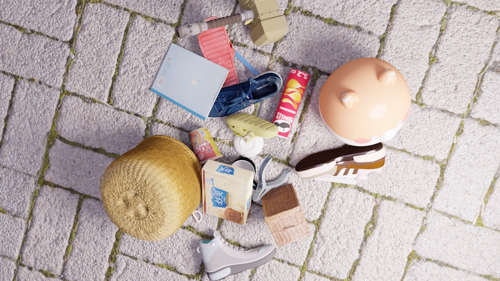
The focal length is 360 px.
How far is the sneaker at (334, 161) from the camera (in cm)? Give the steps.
Edges: (294, 169), (385, 161)
Physical size across the line of sight ≈ 29.8 cm
Apparent size = √((385 − 294)² + (169 − 161)²) = 91 px
Distance from the camera = focal length × physical size / apparent size = 360 × 29.8 / 91 = 117.9 cm
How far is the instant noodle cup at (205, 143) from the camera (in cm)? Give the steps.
Edges: (196, 129), (213, 160)
Physical size across the line of sight ≈ 11.8 cm
Apparent size = √((213 − 196)² + (160 − 129)²) = 35 px
Distance from the camera = focal length × physical size / apparent size = 360 × 11.8 / 35 = 121.4 cm
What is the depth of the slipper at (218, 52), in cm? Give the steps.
Edges: (209, 29), (232, 85)
Physical size across the line of sight ≈ 20.1 cm
Apparent size = √((232 − 209)² + (85 − 29)²) = 61 px
Distance from the camera = focal length × physical size / apparent size = 360 × 20.1 / 61 = 118.6 cm
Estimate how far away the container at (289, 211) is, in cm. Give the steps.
Edges: (273, 188), (293, 241)
Physical size across the line of sight ≈ 18.2 cm
Apparent size = √((293 − 273)² + (241 − 188)²) = 57 px
Distance from the camera = focal length × physical size / apparent size = 360 × 18.2 / 57 = 114.9 cm
